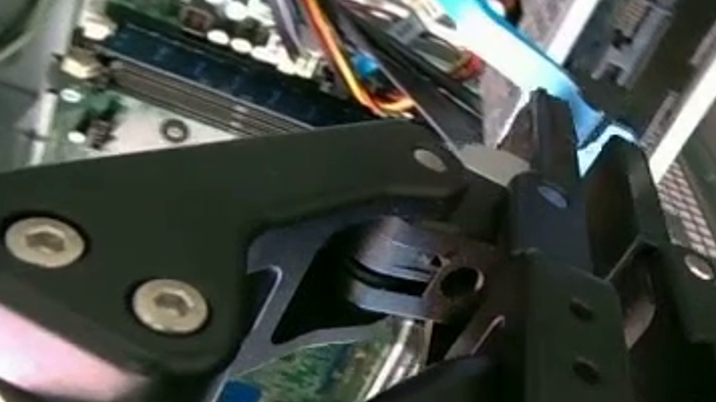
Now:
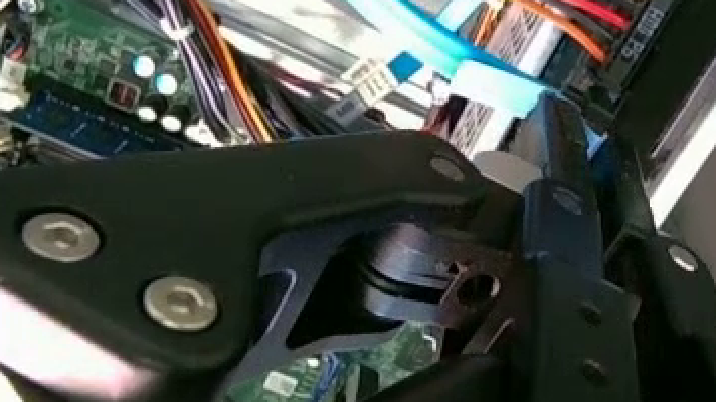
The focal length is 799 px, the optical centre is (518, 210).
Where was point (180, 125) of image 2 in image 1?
[248, 47]
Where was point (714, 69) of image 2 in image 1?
out of view
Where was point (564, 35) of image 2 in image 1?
out of view
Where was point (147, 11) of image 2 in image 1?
out of view
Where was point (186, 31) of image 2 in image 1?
out of view
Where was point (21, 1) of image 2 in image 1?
out of view
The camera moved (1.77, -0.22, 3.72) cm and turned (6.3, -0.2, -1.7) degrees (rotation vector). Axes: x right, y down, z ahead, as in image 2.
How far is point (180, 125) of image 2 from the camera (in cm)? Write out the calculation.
Match in image 1: (248, 47)
Lens distortion: small
Without the rotation = (248, 47) rotated by (-6.3, 0.2, 1.7) degrees = (259, 129)
Disparity in x = 259 − 180 = 79 px
Pixels from centre = 259 − 518 = -259 px
Depth = (focal length × move right − pixels from centre × move ahead) / disparity = (799 × 1.77 − (-259) × 3.72) / 79 = (1414.23 − (-963.48)) / 79 = 2377.71 / 79 = 30.1 cm
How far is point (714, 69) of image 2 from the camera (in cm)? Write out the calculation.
Match in image 1: out of view, so can't triangulate
Depth by eye ≈ 16.2 cm
